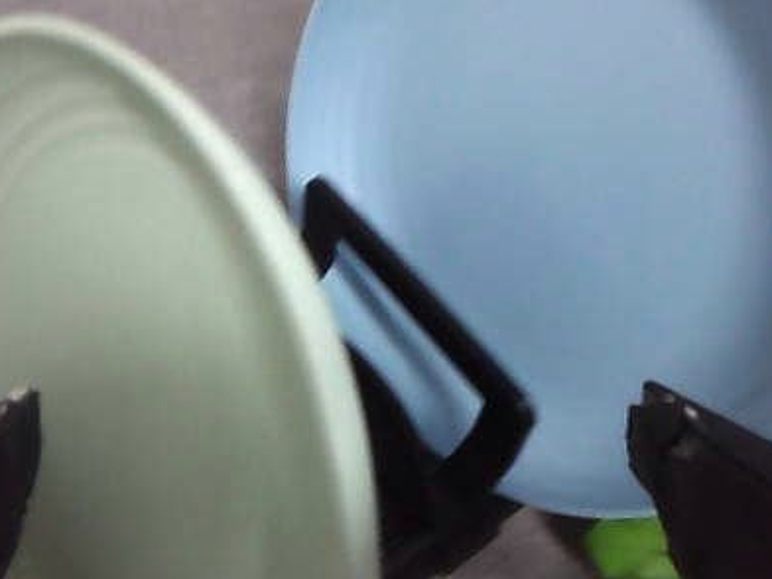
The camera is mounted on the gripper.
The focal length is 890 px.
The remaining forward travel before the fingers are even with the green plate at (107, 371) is eight centimetres.
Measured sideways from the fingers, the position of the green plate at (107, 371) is six centimetres to the left.
